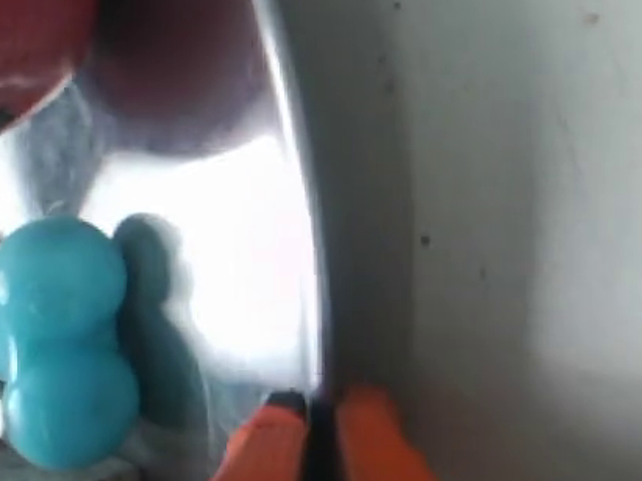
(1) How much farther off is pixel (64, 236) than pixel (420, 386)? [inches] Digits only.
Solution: 1.2
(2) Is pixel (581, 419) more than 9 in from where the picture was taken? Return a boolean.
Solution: false
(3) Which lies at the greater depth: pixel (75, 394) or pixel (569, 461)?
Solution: pixel (75, 394)
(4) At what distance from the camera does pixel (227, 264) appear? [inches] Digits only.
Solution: 5.6
